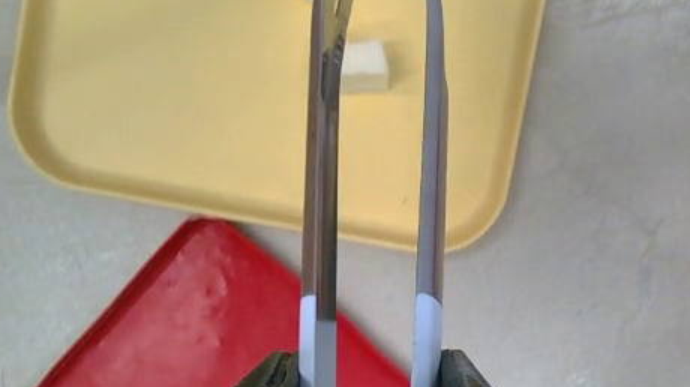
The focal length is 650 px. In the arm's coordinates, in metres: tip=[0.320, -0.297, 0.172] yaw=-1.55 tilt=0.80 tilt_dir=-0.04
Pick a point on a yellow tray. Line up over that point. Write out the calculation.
Yellow tray: pixel (159, 72)
Where the gripper would land: (367, 296)
Offset right in the picture ≈ -0.093 m
Offset up in the picture ≈ 0.101 m
Picture right, in the arm's axes = (cos(yaw), sin(yaw)) = (cos(-1.55), sin(-1.55)) = (0.021, -1.000)
Picture up, in the arm's axes = (-sin(yaw), cos(yaw)) = (1.000, 0.021)
Move = offset right × picture right + offset up × picture up = -0.093 × (0.021, -1.000) + 0.101 × (1.000, 0.021) = (0.099, 0.095) m
Goal = tip + move = (0.320, -0.297) + (0.099, 0.095) = (0.419, -0.202) m
Length of the move = √(0.099² + 0.095²) = 0.137 m
Lined up already (within 0.02 m)? 0.137 ≥ 0.02, so no
